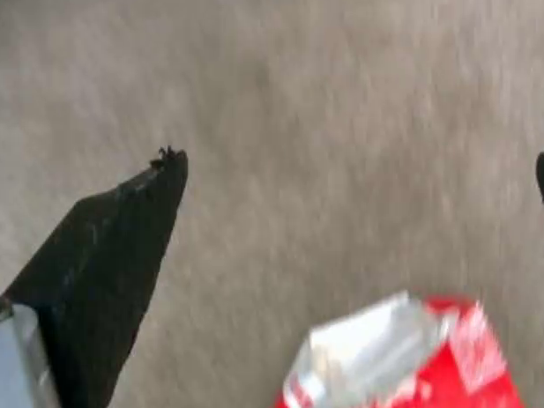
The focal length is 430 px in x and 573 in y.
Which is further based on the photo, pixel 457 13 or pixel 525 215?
pixel 457 13

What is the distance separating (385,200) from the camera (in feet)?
0.998

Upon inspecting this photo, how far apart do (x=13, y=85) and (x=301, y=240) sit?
25.1 centimetres

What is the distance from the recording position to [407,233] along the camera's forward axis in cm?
29.6

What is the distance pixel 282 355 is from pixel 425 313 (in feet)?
0.308

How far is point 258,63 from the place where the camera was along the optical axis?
1.138 ft

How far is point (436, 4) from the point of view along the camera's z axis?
0.346 m

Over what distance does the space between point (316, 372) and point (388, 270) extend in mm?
72

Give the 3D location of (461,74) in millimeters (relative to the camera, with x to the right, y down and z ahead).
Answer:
(153, -78, 325)

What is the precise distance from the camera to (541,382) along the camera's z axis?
259 mm

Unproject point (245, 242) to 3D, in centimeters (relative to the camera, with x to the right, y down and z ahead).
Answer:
(-1.7, 2.0, 30.8)

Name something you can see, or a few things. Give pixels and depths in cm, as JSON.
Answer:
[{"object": "packet", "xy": [398, 380], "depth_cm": 25.6}]

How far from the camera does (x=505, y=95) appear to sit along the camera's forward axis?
12.44 inches

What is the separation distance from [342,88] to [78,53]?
217 millimetres

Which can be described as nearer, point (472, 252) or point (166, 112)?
point (472, 252)

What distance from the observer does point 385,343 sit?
26.3cm

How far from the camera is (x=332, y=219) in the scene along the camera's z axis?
11.99 inches
